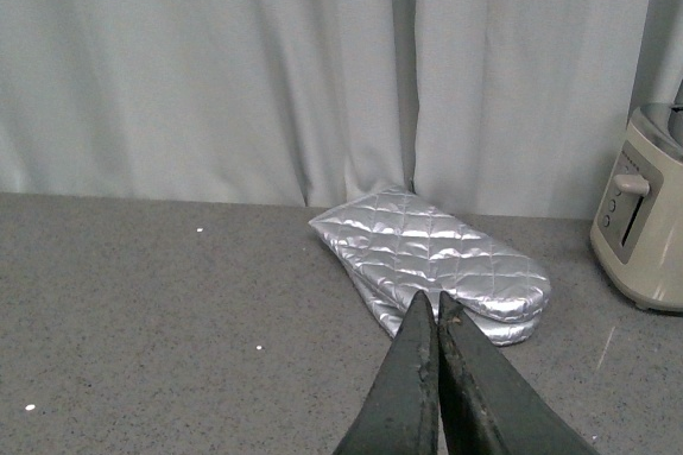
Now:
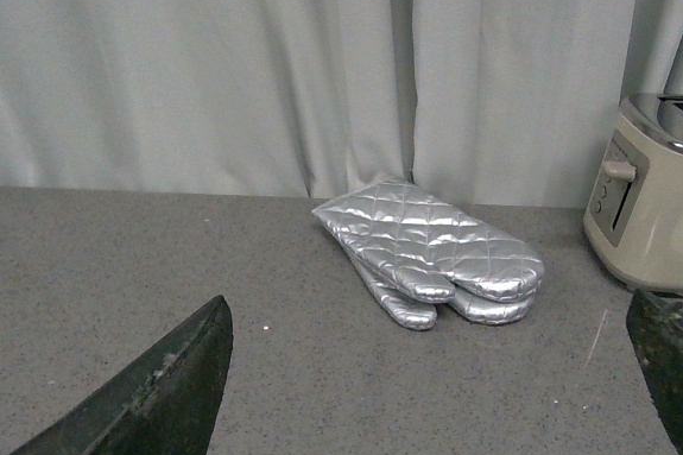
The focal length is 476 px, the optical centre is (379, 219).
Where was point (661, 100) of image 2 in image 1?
[673, 110]
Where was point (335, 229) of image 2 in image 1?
[333, 242]
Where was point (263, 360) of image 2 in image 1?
[255, 383]
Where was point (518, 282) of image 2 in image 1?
[524, 301]
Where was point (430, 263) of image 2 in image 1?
[431, 279]
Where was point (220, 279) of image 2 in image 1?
[212, 294]
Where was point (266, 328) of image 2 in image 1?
[259, 348]
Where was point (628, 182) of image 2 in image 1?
[641, 196]
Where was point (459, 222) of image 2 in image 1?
[461, 235]
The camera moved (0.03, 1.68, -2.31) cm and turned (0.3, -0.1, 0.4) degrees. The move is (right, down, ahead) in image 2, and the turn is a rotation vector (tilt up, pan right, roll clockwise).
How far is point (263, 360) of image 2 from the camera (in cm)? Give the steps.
Match in image 1: (255, 383)
Lens distortion: small
With the camera's turn undone = (255, 383) rotated by (-0.3, 0.1, -0.4) degrees = (257, 387)
Parallax in y = 387 − 360 = 27 px
Pixels from centre = 387 − 219 = 168 px
Depth = (focal length × move down − pixels from centre × move ahead) / parallax = (476 × 1.68 − 168 × (-2.31)) / 27 = (799.68 − (-388.08)) / 27 = 1187.76 / 27 = 44.0 cm
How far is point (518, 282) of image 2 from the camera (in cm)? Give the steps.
Match in image 1: (524, 301)
Lens distortion: small
With the camera's turn undone = (524, 301) rotated by (-0.3, 0.1, -0.4) degrees = (526, 303)
Parallax in y = 303 − 282 = 21 px
Pixels from centre = 303 − 219 = 84 px
Depth = (focal length × move down − pixels from centre × move ahead) / parallax = (476 × 1.68 − 84 × (-2.31)) / 21 = (799.68 − (-194.04)) / 21 = 993.72 / 21 = 47.3 cm
